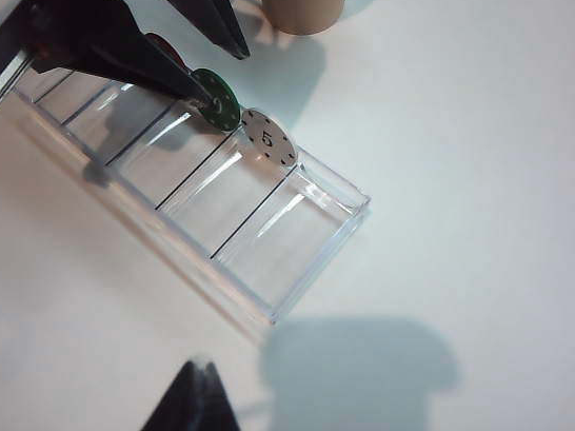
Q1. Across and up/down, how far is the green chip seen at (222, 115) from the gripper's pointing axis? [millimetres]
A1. Shift 7 mm to the left and 29 mm down.

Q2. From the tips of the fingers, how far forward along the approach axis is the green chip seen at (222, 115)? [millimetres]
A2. Estimated 184 mm.

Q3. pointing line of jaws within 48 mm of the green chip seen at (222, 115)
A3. Yep.

